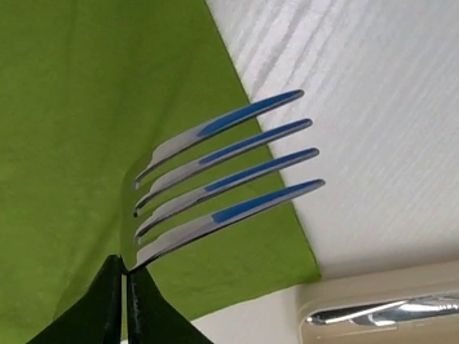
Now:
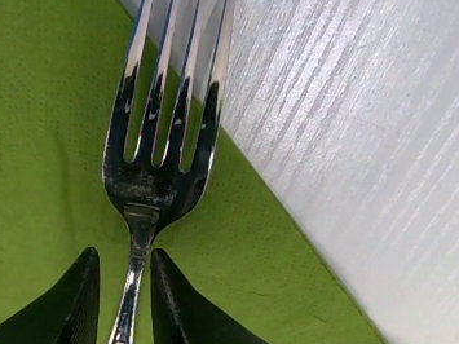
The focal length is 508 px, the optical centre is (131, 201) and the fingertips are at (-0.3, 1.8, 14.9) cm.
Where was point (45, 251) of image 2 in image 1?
[41, 91]
